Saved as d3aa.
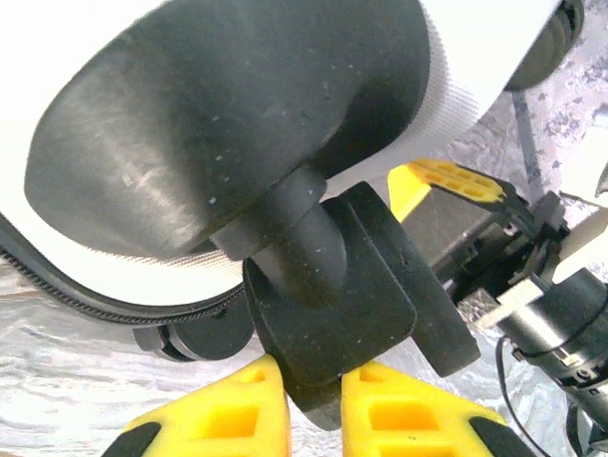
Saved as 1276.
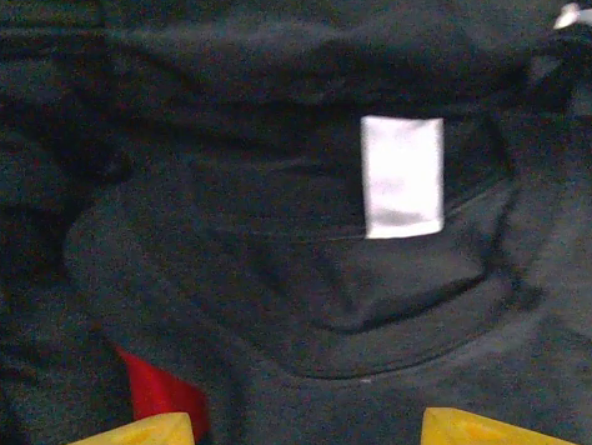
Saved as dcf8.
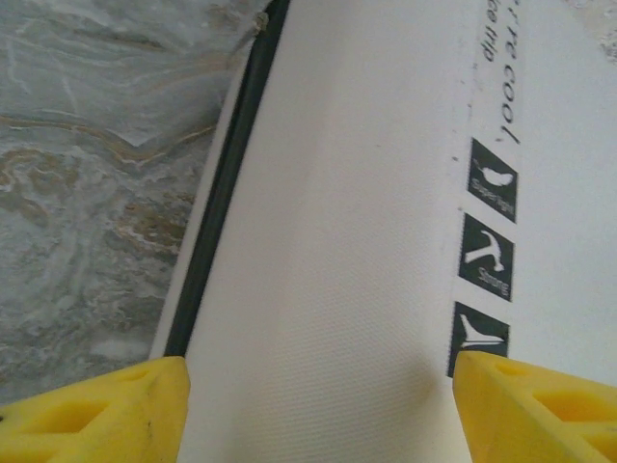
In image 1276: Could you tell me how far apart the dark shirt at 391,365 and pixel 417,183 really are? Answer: 0.07 m
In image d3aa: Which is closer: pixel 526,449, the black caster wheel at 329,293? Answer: pixel 526,449
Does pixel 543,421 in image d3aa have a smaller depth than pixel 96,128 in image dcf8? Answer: nope
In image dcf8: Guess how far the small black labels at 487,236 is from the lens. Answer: 0.12 m
